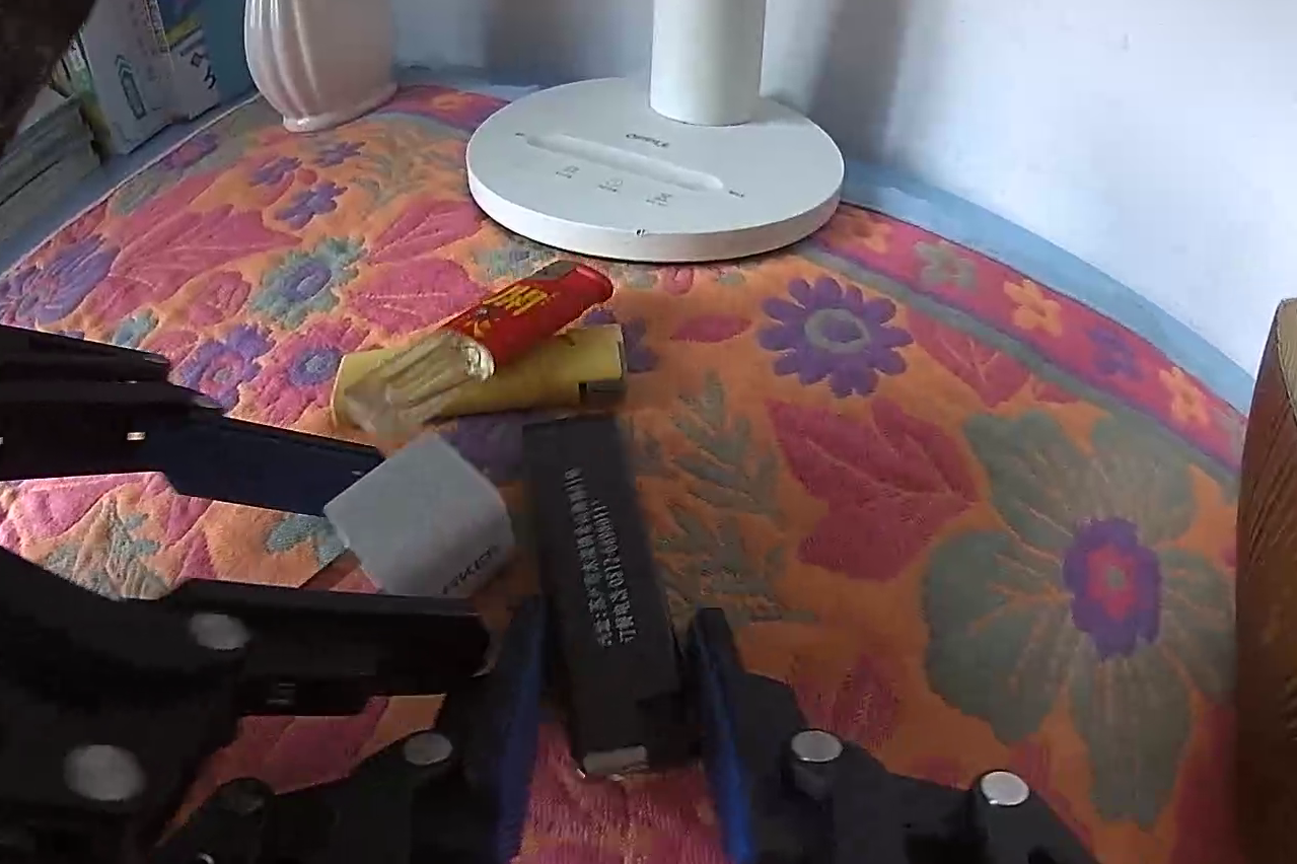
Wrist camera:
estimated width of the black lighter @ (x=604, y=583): 2.2 centimeters
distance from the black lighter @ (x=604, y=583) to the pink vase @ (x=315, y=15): 32.5 centimeters
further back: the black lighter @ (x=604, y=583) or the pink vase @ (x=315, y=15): The pink vase
